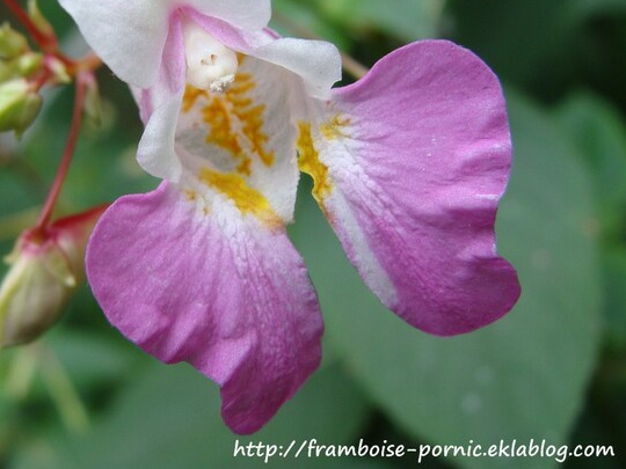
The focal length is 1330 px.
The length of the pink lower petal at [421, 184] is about 0.016 meters.
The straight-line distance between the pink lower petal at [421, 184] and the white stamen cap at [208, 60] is 0.015 meters.
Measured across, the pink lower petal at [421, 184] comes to 0.011 meters.
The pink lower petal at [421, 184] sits 0.076 meters from the camera.
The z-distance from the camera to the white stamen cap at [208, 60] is 0.081 meters.
